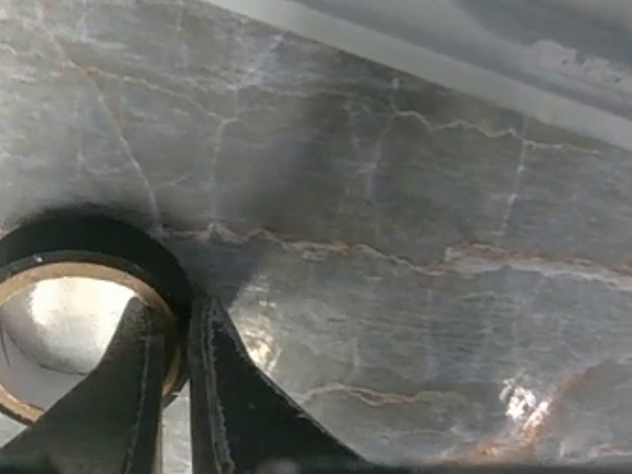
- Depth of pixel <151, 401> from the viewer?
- approximately 94 mm
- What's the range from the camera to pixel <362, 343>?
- approximately 157 mm
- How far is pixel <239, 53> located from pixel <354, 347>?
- approximately 61 mm
